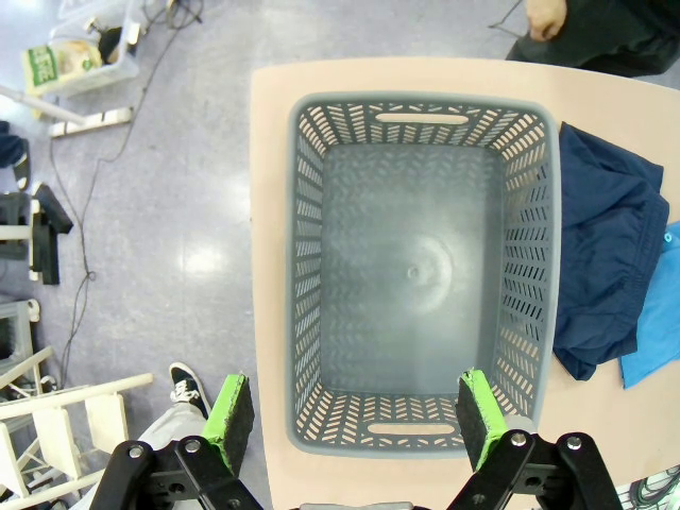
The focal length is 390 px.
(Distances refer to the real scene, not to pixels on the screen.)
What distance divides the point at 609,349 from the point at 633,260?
0.109 m

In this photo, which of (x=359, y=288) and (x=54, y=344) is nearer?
(x=359, y=288)

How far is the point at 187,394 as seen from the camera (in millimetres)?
1259

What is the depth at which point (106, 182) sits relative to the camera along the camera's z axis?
4.453 ft

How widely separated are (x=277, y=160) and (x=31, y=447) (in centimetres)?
194.0

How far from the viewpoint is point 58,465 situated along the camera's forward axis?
1.080 m

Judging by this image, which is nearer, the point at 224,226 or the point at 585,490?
the point at 585,490

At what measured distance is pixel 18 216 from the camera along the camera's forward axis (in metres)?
1.365

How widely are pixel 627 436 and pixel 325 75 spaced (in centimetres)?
62.9

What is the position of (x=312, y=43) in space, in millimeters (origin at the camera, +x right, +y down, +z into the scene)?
(-96, -772, 1248)

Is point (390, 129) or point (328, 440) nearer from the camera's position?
point (328, 440)

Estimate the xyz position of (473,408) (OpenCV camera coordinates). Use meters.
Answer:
(0.044, 0.050, 0.115)

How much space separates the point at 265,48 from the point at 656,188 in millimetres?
1326

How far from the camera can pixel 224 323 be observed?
1.316 meters

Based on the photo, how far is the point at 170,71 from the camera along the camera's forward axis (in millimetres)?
1312

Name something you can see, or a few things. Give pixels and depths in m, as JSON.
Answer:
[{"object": "navy shorts", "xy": [600, 259], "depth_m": 0.347}]

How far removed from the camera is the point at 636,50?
45.6 cm

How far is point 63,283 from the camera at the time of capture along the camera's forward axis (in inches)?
55.07
